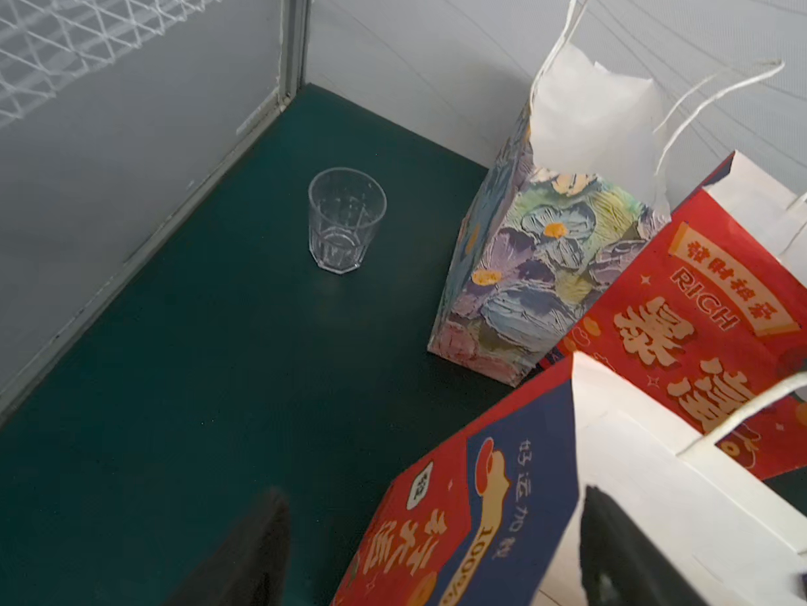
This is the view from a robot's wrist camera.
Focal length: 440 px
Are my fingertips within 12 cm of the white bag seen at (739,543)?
Nope
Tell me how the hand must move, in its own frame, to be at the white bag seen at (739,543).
13.9 cm to the right, 10.7 cm down and 6.2 cm forward
